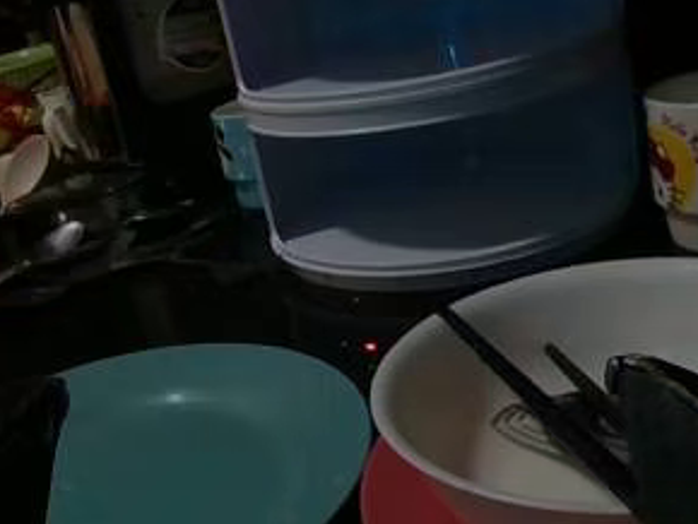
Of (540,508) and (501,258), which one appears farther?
(501,258)

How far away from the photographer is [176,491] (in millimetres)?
382

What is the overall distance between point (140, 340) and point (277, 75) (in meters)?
0.176

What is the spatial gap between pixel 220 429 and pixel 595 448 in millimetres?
190

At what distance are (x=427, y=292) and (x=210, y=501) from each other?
0.214 m

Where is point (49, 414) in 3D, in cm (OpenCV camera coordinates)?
(-3.1, 1.6, 10.0)

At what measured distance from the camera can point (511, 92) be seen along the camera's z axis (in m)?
0.506

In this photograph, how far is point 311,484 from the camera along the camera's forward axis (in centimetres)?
35.5

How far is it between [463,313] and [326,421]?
0.071m

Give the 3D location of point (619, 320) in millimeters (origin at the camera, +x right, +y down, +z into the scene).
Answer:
(100, 22, 376)

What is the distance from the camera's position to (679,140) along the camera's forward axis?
49.9cm

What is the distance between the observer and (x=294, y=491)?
35.7cm

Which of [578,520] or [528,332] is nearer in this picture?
[578,520]

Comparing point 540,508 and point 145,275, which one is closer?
point 540,508

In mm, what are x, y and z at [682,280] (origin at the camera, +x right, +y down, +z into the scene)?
(122, 6, 371)

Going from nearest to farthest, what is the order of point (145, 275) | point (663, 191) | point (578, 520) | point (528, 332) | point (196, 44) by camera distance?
1. point (578, 520)
2. point (528, 332)
3. point (663, 191)
4. point (145, 275)
5. point (196, 44)

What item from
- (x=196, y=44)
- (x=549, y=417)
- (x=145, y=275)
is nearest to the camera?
(x=549, y=417)

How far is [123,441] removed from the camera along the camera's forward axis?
0.428m

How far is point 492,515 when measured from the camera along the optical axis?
0.887 ft

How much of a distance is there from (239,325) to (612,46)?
10.07 inches

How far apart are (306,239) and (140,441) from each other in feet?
0.722

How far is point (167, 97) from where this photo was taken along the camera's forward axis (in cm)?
80.5

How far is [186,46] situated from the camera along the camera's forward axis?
80.0cm
